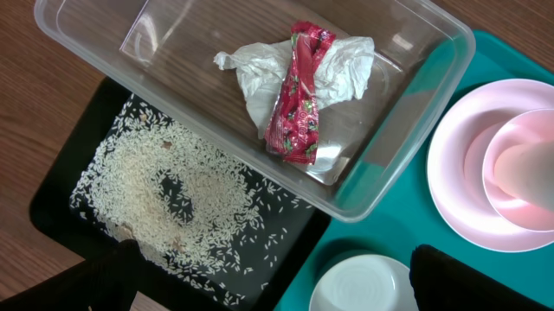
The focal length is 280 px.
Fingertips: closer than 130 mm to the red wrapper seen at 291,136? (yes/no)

no

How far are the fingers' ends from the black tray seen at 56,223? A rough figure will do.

13 in

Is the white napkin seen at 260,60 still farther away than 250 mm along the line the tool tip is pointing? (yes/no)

no

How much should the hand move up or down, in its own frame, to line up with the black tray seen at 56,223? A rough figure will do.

5 in down

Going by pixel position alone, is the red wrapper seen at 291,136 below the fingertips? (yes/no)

no

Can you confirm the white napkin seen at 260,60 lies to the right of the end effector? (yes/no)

no

